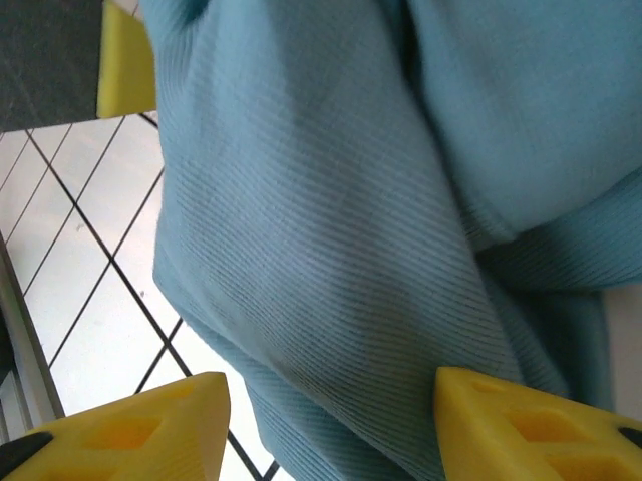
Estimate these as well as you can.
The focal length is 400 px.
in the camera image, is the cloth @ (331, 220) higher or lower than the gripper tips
The cloth @ (331, 220) is higher in the camera image.
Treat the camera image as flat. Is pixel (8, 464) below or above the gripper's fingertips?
Pixel (8, 464) appears below the gripper's fingertips in the camera image.
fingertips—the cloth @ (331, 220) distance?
About 41 millimetres from the cloth @ (331, 220).
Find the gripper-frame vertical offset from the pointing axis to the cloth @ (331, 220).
Shift 40 millimetres up.
